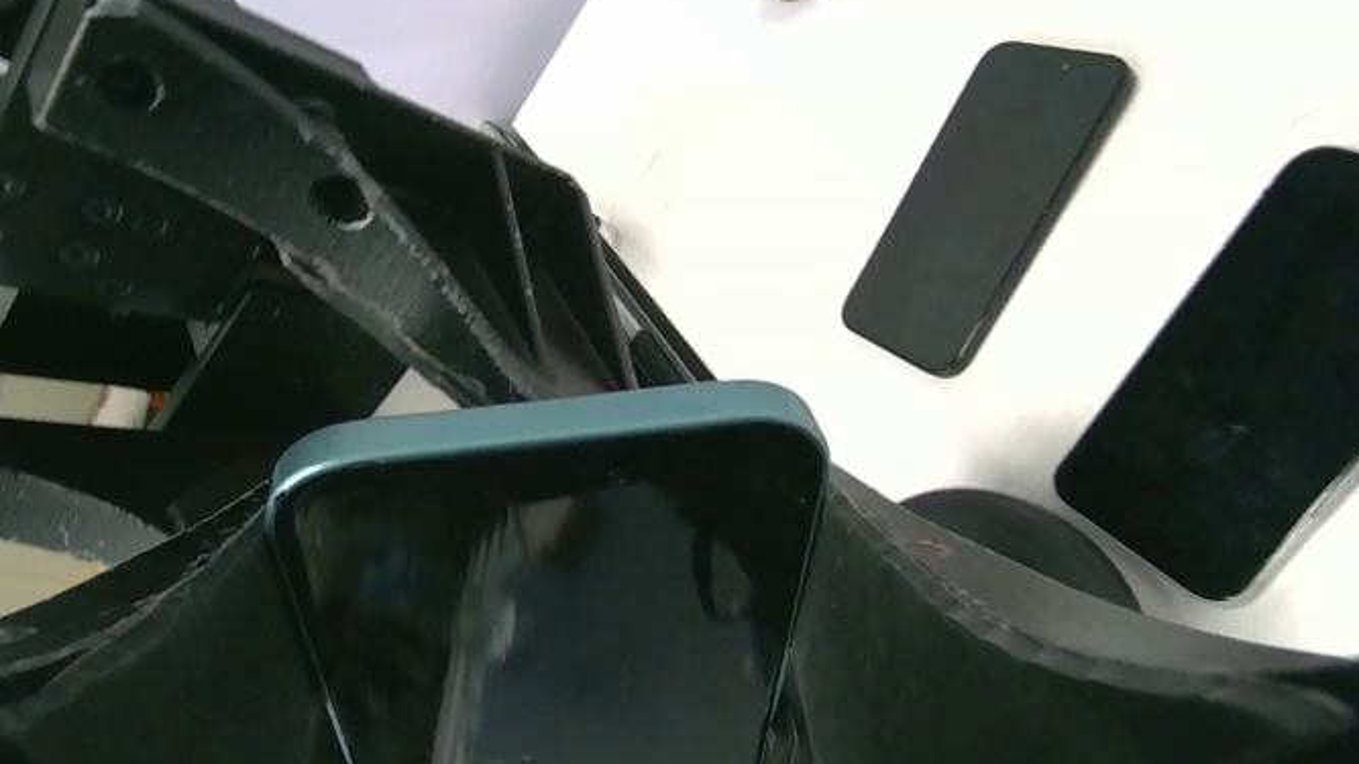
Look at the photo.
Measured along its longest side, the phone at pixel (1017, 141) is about 149mm.
